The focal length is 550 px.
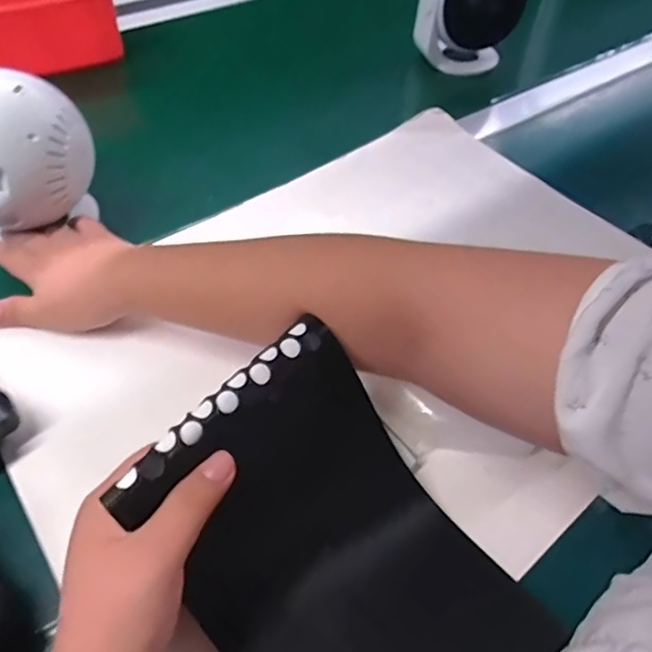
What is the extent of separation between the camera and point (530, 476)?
0.337 metres

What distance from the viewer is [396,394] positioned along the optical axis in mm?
362

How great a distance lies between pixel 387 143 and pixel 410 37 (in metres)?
0.231

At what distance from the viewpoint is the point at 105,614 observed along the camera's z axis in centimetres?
22.3

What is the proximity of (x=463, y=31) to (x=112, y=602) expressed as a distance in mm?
668

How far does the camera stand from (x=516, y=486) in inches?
13.40

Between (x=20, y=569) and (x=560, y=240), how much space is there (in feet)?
1.557

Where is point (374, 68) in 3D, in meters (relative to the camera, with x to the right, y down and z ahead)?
(0.066, -0.349, 0.729)

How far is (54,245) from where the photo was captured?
403 mm

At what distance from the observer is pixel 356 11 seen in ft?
2.315

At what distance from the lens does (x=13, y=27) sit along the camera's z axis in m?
0.567

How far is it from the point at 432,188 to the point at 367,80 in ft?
1.008

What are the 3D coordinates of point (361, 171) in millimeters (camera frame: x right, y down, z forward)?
(34, -148, 523)

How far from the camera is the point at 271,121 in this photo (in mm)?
895

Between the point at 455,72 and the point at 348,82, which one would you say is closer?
the point at 455,72

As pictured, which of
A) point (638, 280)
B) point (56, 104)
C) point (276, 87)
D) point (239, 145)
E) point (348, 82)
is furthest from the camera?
point (239, 145)

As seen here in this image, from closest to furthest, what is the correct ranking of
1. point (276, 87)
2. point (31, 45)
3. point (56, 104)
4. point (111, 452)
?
1. point (111, 452)
2. point (56, 104)
3. point (31, 45)
4. point (276, 87)

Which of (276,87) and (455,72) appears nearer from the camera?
(455,72)

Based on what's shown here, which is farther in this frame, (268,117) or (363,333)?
(268,117)

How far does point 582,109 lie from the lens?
695 millimetres

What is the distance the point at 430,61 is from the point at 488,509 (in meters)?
0.543

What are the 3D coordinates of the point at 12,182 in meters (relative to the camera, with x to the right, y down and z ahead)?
(-0.216, -0.099, 0.366)
